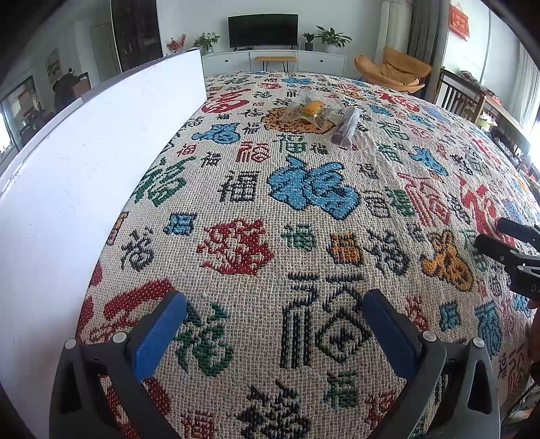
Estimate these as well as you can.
farther target (the spot at pixel [105, 149], the spot at pixel [143, 114]): spot at pixel [143, 114]
TV cabinet (x, y): [239, 62]
the tablecloth at [304, 209] → the spot at pixel [366, 146] length (inches): 5
the spot at pixel [373, 105] depth estimate (inches): 12
